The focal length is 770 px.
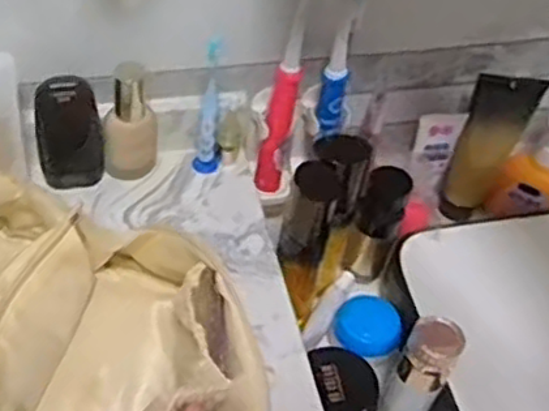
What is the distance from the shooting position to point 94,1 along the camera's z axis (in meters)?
0.583

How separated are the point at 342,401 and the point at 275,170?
0.217m

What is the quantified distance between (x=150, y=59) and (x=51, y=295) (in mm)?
212

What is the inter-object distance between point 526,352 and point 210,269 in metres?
0.380

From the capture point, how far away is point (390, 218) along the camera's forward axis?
688 millimetres

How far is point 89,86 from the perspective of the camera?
61.6cm

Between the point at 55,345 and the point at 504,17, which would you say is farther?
the point at 504,17

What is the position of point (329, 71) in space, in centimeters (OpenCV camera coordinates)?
(4.2, -10.9, 65.1)

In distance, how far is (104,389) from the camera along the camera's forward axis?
20.33 inches

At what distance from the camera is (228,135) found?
2.252ft

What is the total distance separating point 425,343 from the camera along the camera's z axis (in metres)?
0.569

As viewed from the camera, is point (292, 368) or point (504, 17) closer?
point (292, 368)

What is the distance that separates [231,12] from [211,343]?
10.74 inches

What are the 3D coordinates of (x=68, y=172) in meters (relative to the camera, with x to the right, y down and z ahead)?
(-0.174, -0.028, 0.635)

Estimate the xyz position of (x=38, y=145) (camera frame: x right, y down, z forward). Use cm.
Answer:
(-19.9, -5.1, 63.0)

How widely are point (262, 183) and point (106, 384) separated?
27.6 centimetres

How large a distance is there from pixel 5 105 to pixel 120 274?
16.1 cm

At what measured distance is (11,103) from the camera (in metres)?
0.582

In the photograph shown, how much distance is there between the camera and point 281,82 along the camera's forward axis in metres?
0.667

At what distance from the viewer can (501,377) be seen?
2.285 ft

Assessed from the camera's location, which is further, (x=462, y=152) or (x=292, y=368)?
(x=462, y=152)
